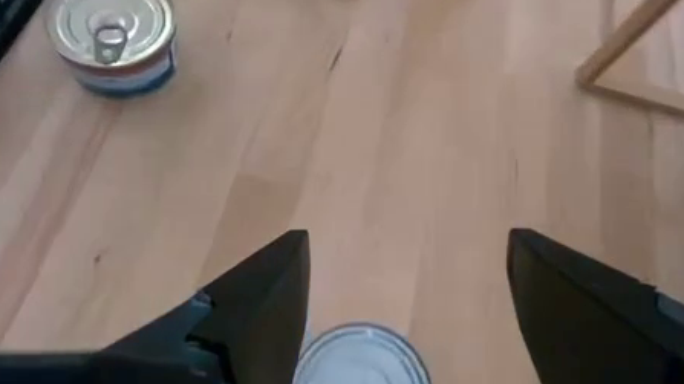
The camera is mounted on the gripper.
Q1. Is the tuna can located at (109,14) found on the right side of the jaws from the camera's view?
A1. No.

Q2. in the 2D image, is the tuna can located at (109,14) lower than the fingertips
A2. No.

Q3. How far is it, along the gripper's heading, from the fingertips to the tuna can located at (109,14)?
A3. 0.266 meters.

